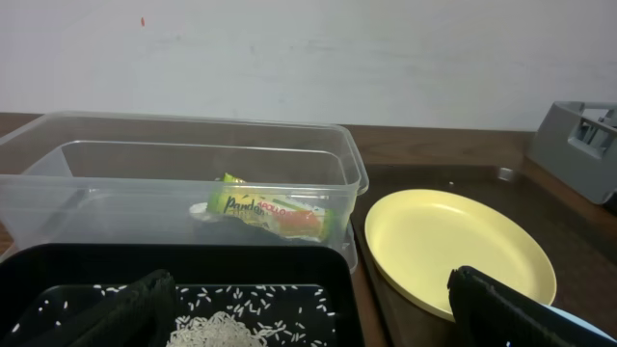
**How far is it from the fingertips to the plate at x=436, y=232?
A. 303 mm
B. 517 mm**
A

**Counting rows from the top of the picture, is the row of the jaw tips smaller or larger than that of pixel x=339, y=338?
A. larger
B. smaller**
B

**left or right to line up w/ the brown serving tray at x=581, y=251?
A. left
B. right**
B

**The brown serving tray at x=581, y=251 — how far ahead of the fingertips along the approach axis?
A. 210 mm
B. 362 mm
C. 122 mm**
A

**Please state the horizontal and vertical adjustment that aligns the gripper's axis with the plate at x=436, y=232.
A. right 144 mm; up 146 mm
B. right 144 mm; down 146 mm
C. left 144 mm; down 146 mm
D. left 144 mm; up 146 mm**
B

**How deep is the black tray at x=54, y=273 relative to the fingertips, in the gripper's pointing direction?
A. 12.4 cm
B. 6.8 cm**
A

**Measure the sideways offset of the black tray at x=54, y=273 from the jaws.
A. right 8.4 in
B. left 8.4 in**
B

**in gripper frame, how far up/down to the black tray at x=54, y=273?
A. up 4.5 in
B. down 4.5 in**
B

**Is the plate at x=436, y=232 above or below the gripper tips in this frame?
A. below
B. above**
B

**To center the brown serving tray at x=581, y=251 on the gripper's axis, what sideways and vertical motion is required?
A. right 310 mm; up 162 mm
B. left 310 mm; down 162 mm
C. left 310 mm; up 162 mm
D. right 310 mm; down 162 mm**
D

